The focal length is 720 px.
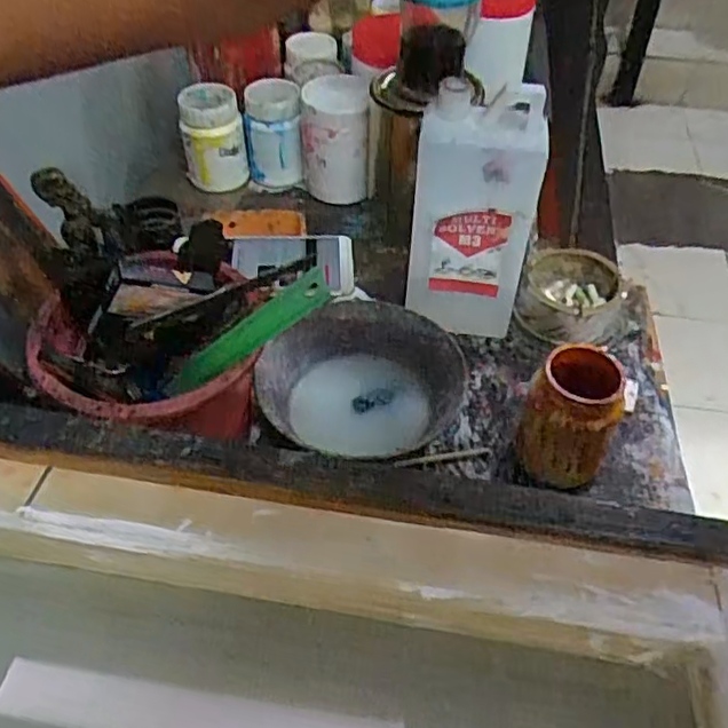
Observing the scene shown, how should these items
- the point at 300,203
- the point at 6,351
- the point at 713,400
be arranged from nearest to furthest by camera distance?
the point at 6,351 → the point at 300,203 → the point at 713,400

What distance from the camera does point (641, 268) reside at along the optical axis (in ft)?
6.808

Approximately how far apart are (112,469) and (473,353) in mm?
365

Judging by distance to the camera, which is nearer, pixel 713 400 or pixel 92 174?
pixel 92 174

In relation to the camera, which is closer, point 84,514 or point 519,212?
point 84,514

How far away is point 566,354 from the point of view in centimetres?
51.1

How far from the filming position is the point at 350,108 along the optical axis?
71.3cm

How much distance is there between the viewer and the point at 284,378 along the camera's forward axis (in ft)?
1.862

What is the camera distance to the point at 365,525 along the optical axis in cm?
31.4

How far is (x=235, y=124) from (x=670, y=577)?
2.098 ft

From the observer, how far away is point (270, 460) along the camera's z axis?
0.379 metres

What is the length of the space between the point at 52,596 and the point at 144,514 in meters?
0.058

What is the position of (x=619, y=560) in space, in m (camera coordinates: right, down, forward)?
(0.109, 0.083, 0.306)

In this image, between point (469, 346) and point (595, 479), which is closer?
point (595, 479)

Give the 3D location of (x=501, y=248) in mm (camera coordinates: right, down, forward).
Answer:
(113, -94, 588)

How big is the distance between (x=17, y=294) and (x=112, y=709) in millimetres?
381

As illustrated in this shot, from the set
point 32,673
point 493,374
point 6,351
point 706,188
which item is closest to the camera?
point 32,673

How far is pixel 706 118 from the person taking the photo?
2.561 m

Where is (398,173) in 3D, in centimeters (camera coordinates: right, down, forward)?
(3.7, -20.0, 75.7)

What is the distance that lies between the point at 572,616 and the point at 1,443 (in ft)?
0.965

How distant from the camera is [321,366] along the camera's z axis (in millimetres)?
578

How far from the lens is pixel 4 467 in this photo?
1.056ft

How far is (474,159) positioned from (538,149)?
47mm
